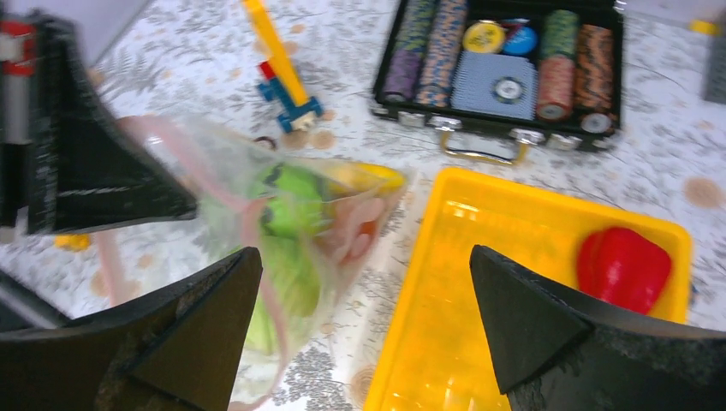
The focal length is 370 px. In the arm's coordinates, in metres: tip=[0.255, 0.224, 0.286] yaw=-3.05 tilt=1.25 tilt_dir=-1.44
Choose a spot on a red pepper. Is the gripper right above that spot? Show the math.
Red pepper: at (623, 265)
Where the gripper would land: (397, 312)
Gap right in the image ≈ 0.212 m
Gap up in the image ≈ 0.038 m
Image right, in the arm's axes = (cos(yaw), sin(yaw)) = (cos(-3.05), sin(-3.05)) = (-0.996, -0.091)
Image up, in the arm's axes = (-sin(yaw), cos(yaw)) = (0.091, -0.996)
Move = gap right · image right + gap up · image up = 0.212 · (-0.996, -0.091) + 0.038 · (0.091, -0.996) = (-0.208, -0.057) m
Target = tip + move = (0.255, 0.224) + (-0.208, -0.057) = (0.047, 0.167) m
Distance to move = √((-0.208)² + (-0.057)²) = 0.216 m
Lined up (within 0.02 m)? 0.216 ≥ 0.02, so no
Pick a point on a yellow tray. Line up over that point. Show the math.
Yellow tray: at (490, 211)
Where the gripper would land: (397, 312)
Gap right in the image ≈ 0.110 m
Gap up in the image ≈ 0.118 m
Image right, in the arm's axes = (cos(yaw), sin(yaw)) = (cos(-3.05), sin(-3.05)) = (-0.996, -0.091)
Image up, in the arm's axes = (-sin(yaw), cos(yaw)) = (0.091, -0.996)
Move = gap right · image right + gap up · image up = 0.110 · (-0.996, -0.091) + 0.118 · (0.091, -0.996) = (-0.099, -0.128) m
Target = tip + move = (0.255, 0.224) + (-0.099, -0.128) = (0.156, 0.096) m
Distance to move = √((-0.099)² + (-0.128)²) = 0.162 m
Lined up already (within 0.02 m)? 0.162 ≥ 0.02, so no
